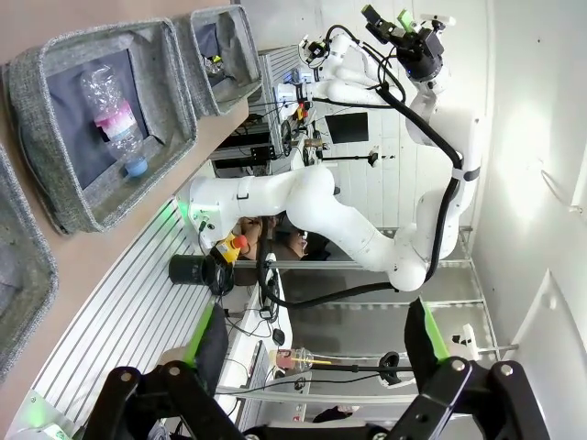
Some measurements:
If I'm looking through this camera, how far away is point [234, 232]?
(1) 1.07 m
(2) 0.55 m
1
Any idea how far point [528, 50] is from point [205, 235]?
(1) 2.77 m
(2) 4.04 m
1
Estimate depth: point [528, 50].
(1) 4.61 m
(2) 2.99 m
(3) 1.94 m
3
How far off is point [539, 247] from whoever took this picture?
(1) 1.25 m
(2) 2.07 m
2
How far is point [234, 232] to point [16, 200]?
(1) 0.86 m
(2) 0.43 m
1
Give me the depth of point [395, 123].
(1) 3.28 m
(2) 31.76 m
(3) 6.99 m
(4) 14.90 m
1
